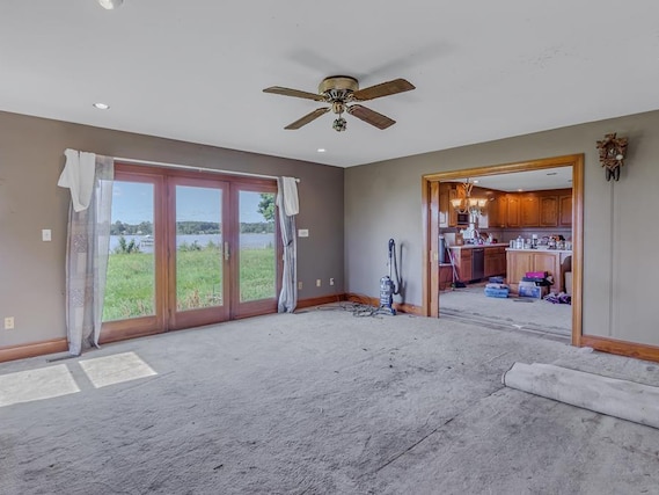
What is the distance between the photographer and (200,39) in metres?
2.43

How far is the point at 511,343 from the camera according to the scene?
451 cm

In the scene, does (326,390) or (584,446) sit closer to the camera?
(584,446)

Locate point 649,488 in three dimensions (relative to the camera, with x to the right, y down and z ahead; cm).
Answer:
(163, 123, 202)

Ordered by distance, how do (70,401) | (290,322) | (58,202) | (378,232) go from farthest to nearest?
1. (378,232)
2. (290,322)
3. (58,202)
4. (70,401)

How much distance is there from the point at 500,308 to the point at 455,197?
3.21 meters

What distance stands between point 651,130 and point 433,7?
10.8 ft

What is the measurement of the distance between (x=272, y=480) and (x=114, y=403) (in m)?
1.63

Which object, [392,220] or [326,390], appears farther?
[392,220]

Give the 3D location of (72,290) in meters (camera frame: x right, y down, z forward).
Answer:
(-2.82, 0.47, 4.08)

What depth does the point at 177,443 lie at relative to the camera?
93.1 inches

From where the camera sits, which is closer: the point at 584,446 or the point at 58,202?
the point at 584,446

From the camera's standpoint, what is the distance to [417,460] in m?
2.22

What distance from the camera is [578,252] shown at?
4.49 metres

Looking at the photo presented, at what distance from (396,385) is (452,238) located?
21.0 ft

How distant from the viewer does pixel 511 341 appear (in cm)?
461

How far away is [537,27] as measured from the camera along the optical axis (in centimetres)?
238

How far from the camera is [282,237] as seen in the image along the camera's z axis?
614 cm

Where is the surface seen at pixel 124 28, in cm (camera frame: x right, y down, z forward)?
(-125, -133, 227)

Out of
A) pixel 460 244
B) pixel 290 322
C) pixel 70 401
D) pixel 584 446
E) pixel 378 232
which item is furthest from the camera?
pixel 460 244

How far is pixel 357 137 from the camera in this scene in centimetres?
487

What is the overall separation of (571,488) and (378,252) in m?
4.78

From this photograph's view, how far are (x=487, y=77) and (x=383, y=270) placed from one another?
153 inches
